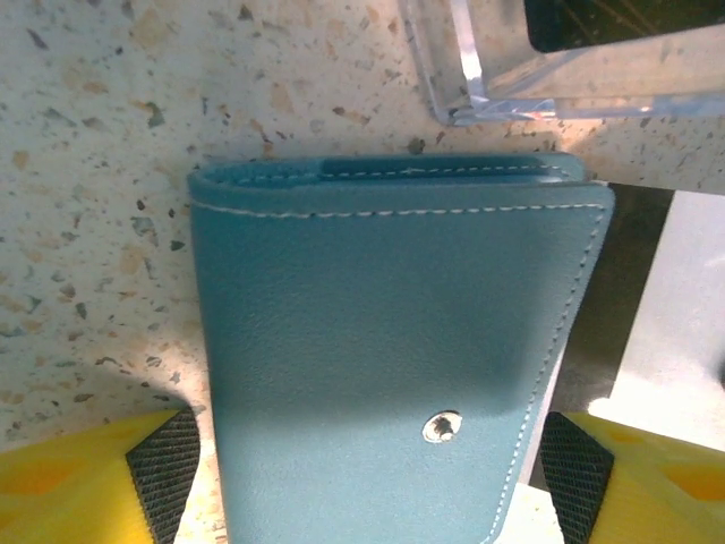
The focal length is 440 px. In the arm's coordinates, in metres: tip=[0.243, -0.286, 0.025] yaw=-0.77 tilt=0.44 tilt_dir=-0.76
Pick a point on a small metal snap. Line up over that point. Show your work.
Small metal snap: at (442, 427)
Spot straight below the gripper: (368, 433)
Offset right in the picture ~ 0.015 m
Offset up in the picture ~ 0.000 m
Picture right, in the arm's axes = (cos(yaw), sin(yaw)) = (cos(-0.77), sin(-0.77)) = (0.718, -0.696)
Picture up, in the arm's axes = (-sin(yaw), cos(yaw)) = (0.696, 0.718)
Move = offset right * picture right + offset up * picture up = 0.015 * (0.718, -0.696) + 0.000 * (0.696, 0.718) = (0.011, -0.010) m
Target = tip + move = (0.243, -0.286) + (0.011, -0.010) = (0.254, -0.296) m
Length of the move = sqrt(0.011**2 + (-0.010)**2) = 0.015 m
Lined up before moving (within 0.02 m)? 0.015 < 0.02, so yes
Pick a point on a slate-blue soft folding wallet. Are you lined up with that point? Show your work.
Slate-blue soft folding wallet: at (383, 294)
Spot straight below the gripper: (368, 433)
Offset right in the picture ~ 0.001 m
Offset up in the picture ~ 0.036 m
Picture right, in the arm's axes = (cos(yaw), sin(yaw)) = (cos(-0.77), sin(-0.77)) = (0.718, -0.696)
Picture up, in the arm's axes = (-sin(yaw), cos(yaw)) = (0.696, 0.718)
Move = offset right * picture right + offset up * picture up = 0.001 * (0.718, -0.696) + 0.036 * (0.696, 0.718) = (0.026, 0.025) m
Target = tip + move = (0.243, -0.286) + (0.026, 0.025) = (0.269, -0.261) m
Length of the move = sqrt(0.026**2 + 0.025**2) = 0.036 m
Lined up (within 0.02 m)? 0.036 >= 0.02, so no
